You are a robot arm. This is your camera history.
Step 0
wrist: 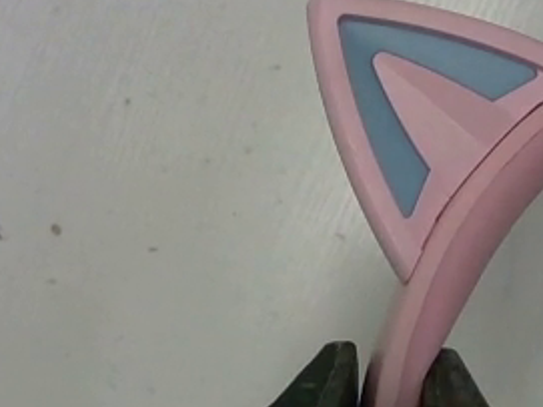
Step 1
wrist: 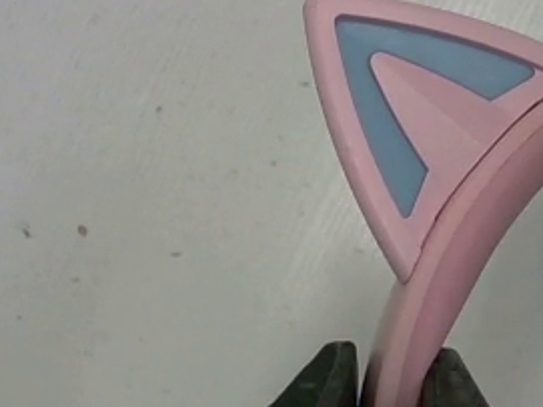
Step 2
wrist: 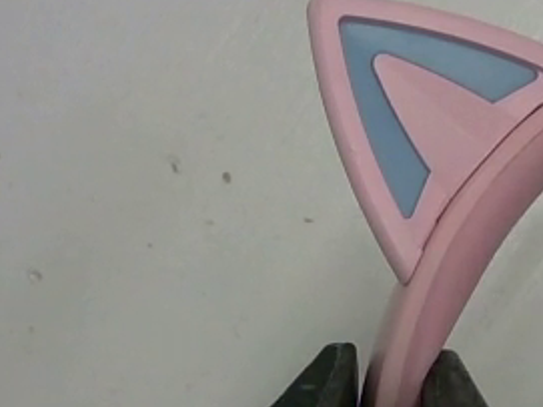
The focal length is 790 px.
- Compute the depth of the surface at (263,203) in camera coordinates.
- 15.9 inches
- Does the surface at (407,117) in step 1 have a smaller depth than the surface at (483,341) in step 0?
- yes
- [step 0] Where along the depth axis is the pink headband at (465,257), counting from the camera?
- 4.9 inches
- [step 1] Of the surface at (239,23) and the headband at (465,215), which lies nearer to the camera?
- the headband at (465,215)
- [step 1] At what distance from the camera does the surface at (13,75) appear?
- 16.6 inches
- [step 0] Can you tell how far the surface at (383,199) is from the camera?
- 5.0 inches
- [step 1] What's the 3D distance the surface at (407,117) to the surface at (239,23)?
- 11.5 inches
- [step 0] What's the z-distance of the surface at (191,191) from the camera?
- 15.4 inches
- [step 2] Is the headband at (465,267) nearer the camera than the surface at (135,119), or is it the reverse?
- the headband at (465,267)
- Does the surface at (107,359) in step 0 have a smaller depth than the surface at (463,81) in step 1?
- no
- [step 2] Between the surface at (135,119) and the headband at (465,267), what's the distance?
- 12.4 inches
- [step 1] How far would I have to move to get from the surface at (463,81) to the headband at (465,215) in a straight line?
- 1.0 inches
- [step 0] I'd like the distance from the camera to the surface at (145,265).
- 15.3 inches
